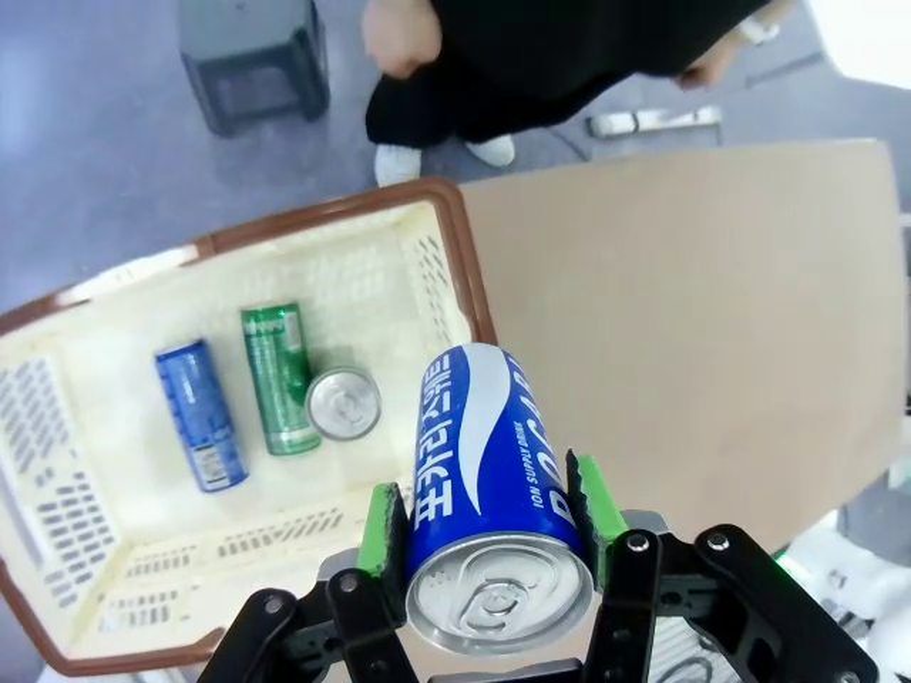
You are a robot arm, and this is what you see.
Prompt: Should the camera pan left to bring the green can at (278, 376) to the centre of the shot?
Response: yes

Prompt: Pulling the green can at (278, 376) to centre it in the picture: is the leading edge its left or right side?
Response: right

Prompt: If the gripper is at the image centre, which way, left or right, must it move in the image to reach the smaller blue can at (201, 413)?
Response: left

